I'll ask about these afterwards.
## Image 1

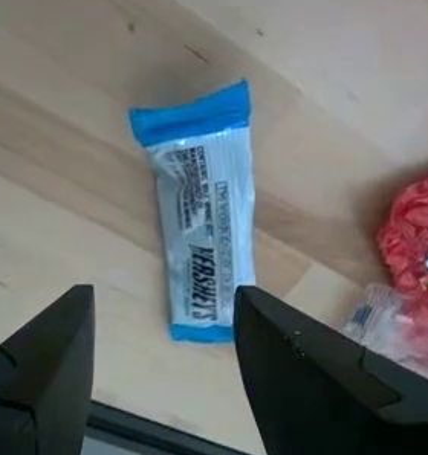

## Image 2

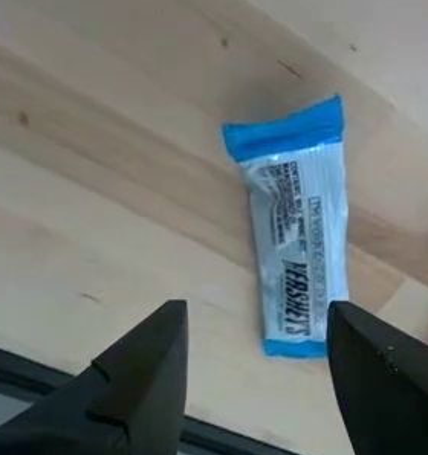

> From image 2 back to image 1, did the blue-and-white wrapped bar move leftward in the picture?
yes
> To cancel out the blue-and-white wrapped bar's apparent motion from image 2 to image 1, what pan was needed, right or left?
left
